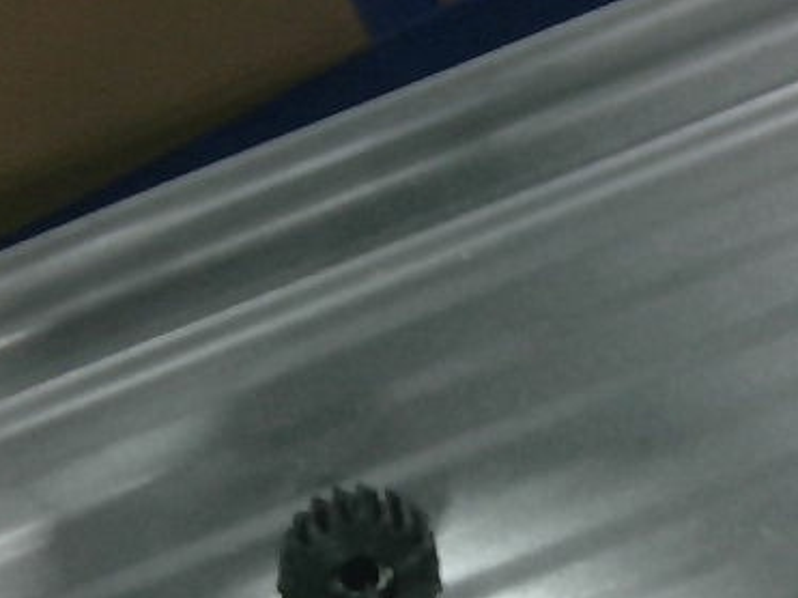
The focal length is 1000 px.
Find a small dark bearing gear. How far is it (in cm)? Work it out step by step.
Pixel: (358, 558)
Edges: (277, 580), (438, 565)
Size in the image = √((438 - 277)² + (580 - 565)²) = 162 px
Actual size ≈ 2.1 cm
Distance from the camera = focal length × actual size / size in the image = 1000 × 2.1 / 162 = 13.0 cm
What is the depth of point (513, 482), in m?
0.14
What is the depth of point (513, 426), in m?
0.14
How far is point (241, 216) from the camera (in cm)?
12.8
